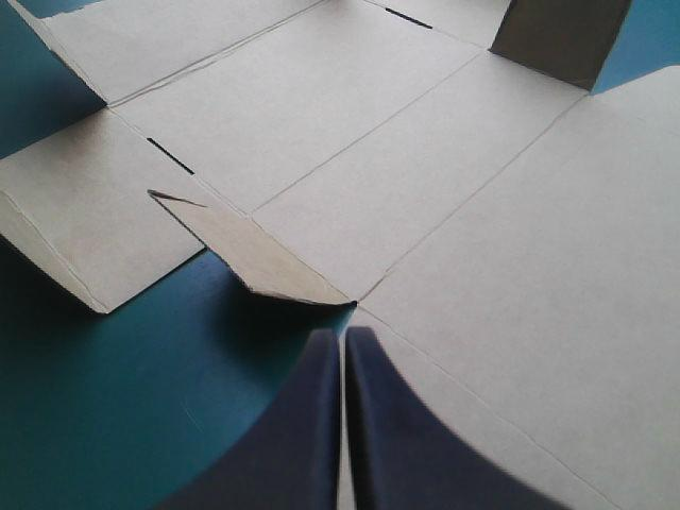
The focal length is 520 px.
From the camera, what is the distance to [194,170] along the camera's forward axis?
388 mm

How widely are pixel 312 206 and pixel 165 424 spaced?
16.3 centimetres

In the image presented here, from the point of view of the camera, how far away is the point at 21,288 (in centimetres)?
32.3

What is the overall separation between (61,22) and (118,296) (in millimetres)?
370

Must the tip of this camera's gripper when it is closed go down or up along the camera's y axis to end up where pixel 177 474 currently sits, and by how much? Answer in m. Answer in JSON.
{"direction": "down", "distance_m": 0.084}

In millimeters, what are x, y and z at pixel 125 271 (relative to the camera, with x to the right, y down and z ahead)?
(-131, 27, 329)

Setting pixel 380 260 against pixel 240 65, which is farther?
pixel 240 65

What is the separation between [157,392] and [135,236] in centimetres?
11.5

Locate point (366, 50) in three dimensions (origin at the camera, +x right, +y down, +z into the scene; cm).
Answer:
(2.8, -16.5, 48.7)

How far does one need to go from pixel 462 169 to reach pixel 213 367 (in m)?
0.218

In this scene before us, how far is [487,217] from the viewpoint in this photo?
34.8 centimetres

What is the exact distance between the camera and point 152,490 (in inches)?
9.65

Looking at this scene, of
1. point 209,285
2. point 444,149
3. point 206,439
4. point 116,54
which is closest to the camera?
point 206,439

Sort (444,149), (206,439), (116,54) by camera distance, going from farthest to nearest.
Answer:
(116,54) → (444,149) → (206,439)

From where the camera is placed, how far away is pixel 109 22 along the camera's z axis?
53.8 cm

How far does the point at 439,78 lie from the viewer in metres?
0.455

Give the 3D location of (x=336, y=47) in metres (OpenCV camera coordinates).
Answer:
(0.001, -0.170, 0.493)

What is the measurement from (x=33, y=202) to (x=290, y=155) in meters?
0.183

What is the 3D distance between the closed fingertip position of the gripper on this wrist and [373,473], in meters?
0.055

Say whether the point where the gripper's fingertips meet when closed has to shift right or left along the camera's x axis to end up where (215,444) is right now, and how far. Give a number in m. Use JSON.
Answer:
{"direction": "left", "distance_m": 0.060}

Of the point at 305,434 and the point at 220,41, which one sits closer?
the point at 305,434

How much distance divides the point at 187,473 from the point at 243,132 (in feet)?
0.832

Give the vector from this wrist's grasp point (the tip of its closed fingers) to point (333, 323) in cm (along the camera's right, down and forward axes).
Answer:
(-0.3, 2.2, 17.9)

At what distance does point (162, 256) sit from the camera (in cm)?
33.6

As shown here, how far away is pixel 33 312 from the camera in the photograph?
31.2 centimetres

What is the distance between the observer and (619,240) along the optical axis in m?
0.331

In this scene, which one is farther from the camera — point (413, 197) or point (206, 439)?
point (413, 197)
